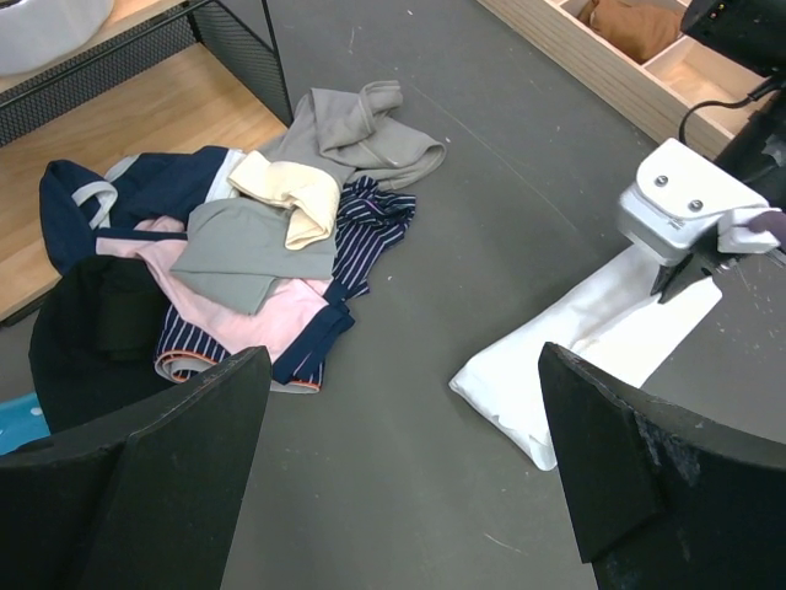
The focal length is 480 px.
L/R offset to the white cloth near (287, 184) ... left: 9.4 cm
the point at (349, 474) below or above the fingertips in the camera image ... below
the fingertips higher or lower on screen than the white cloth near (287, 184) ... lower
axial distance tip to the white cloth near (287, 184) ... 23.7 cm
